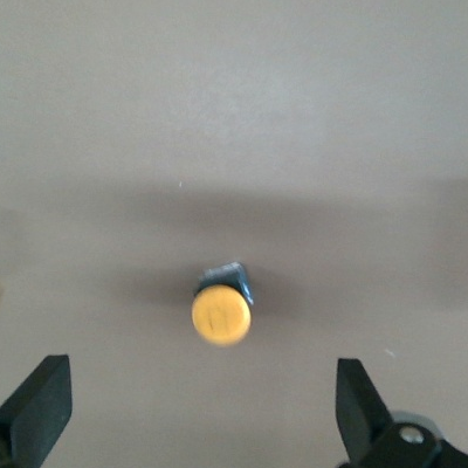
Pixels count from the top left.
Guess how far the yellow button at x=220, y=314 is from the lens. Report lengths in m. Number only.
0.306
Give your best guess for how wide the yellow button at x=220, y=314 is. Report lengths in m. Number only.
0.039
